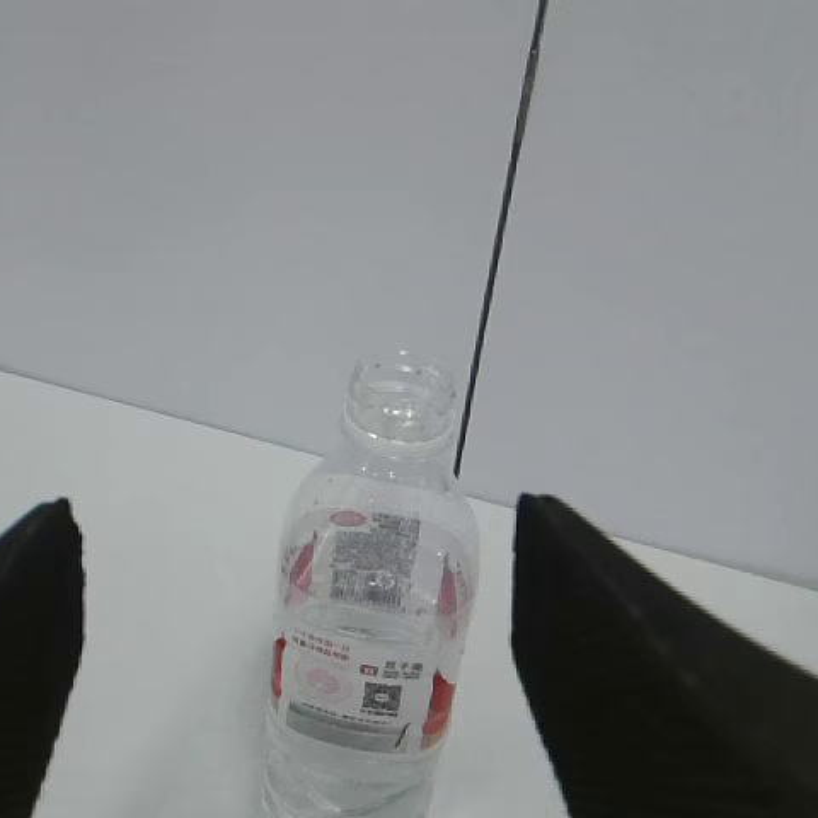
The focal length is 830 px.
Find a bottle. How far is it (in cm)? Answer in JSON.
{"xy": [377, 580], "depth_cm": 23.7}
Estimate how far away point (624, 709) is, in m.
0.085
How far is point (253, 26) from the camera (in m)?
0.454
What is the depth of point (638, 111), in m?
0.404
